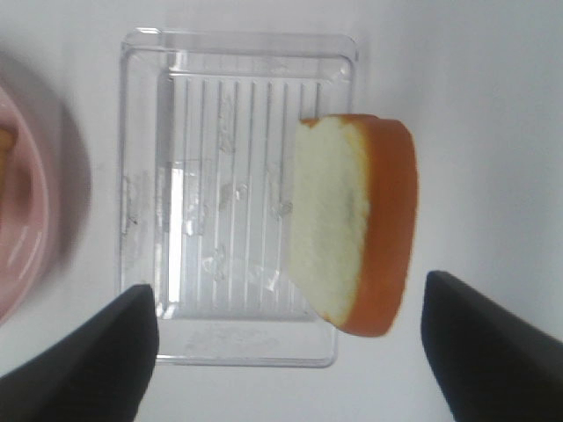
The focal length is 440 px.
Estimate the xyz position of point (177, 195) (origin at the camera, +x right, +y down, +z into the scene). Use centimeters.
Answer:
(-7.2, 0.0, 30.3)

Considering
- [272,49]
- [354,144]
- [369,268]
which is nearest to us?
[369,268]

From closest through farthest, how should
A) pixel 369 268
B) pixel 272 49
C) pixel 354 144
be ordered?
pixel 369 268 < pixel 354 144 < pixel 272 49

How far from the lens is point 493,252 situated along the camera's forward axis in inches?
11.97

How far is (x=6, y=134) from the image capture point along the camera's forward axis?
282 millimetres

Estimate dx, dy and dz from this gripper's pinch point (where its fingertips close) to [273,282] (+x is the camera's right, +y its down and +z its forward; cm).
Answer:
(-0.7, 3.0, 18.8)

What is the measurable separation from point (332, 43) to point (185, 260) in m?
0.178

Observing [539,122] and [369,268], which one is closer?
[369,268]

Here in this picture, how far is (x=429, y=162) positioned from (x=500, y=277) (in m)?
0.094

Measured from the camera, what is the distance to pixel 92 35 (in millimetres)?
294

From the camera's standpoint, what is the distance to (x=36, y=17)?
0.964 feet

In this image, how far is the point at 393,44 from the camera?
0.293 meters

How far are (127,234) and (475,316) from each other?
26.0cm

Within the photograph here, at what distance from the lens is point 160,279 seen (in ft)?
1.015

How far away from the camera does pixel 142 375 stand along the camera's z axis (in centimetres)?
10.9

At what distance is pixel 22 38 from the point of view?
0.295 metres

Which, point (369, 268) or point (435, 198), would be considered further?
point (435, 198)

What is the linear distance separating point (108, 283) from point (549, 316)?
1.008 ft

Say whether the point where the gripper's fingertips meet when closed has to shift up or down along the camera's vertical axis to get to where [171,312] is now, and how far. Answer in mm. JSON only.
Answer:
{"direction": "down", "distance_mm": 52}

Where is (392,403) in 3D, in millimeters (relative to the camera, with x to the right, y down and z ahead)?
(79, 149, 316)

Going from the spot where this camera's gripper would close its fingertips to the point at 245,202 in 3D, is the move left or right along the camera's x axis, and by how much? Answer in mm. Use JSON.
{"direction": "left", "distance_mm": 25}

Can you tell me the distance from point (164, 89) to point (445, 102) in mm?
188

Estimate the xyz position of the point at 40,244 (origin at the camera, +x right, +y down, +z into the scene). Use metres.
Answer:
(-0.163, 0.034, 0.299)

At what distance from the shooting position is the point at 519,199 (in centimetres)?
30.0

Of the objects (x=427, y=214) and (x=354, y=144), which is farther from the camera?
(x=427, y=214)

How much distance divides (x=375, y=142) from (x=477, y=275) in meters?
0.176

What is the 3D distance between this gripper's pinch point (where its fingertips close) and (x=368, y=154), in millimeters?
85
